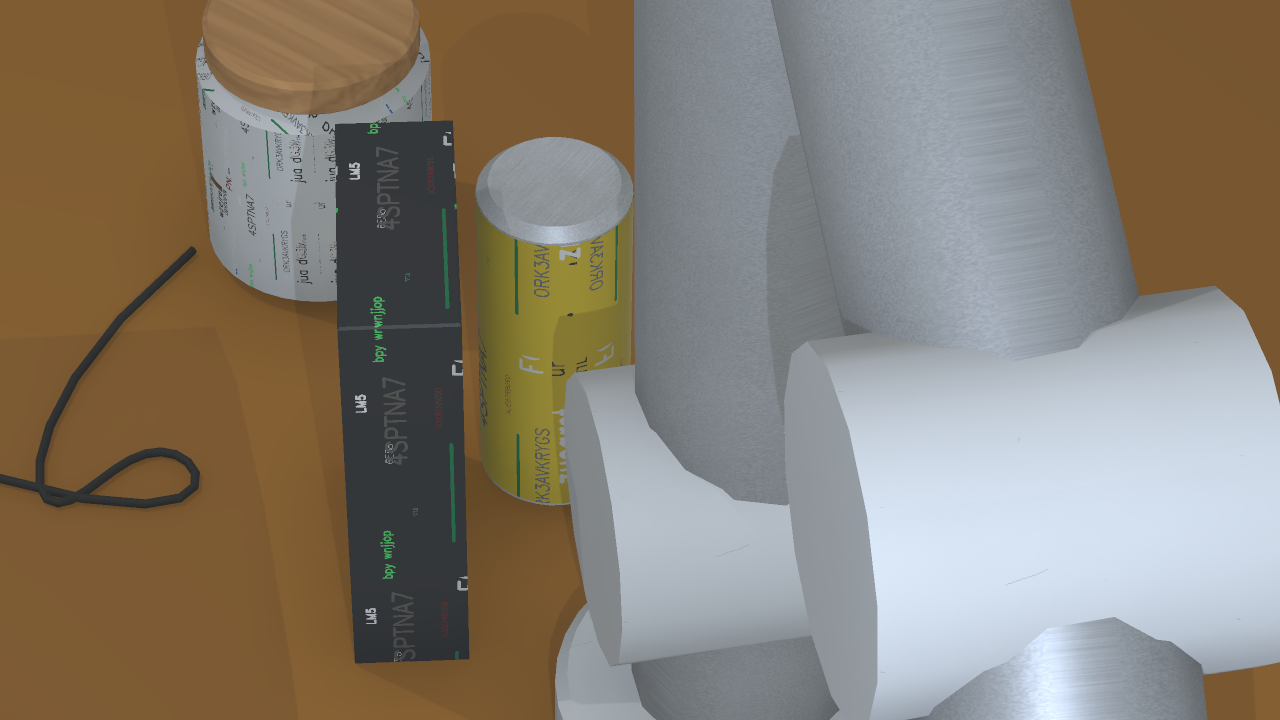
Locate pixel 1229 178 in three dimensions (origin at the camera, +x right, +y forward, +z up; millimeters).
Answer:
(228, 1567, 70)

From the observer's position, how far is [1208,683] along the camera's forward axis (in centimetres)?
138.3

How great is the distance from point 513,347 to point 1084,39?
0.351 m

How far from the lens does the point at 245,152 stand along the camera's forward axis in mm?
1460

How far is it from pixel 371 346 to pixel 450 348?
0.98 inches

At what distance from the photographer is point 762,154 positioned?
1.147 m

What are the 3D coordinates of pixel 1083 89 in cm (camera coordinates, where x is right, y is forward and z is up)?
(10.7, 97.7, 6.5)

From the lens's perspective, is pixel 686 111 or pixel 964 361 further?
pixel 686 111

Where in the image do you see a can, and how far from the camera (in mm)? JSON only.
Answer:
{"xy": [547, 300], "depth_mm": 1363}

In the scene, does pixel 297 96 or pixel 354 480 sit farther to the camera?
pixel 297 96

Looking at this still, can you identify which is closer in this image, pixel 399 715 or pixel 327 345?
pixel 399 715

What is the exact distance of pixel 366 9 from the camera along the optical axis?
1.464m

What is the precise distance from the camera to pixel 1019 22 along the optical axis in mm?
964

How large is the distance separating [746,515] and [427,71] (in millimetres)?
302

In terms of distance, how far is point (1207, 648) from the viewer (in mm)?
951

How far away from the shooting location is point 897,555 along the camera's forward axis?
0.920 m

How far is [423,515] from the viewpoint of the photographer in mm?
1334

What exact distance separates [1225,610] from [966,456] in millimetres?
73
